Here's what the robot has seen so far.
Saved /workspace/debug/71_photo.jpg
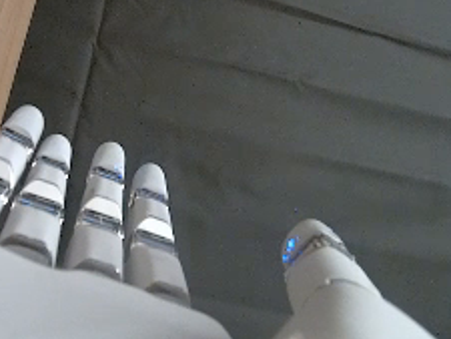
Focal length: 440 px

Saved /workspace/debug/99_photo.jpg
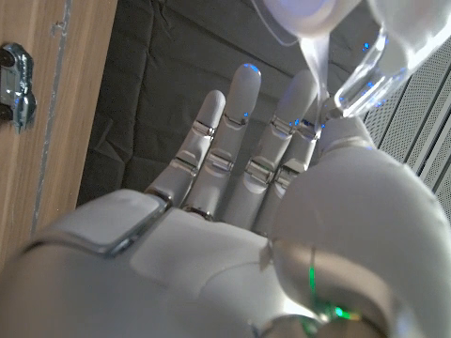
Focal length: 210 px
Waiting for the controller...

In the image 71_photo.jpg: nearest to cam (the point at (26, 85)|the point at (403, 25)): The point at (26, 85).
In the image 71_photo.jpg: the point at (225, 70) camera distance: 60 centimetres.
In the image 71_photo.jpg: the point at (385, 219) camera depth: 67 centimetres.
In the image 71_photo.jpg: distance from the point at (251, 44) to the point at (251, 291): 30 centimetres.
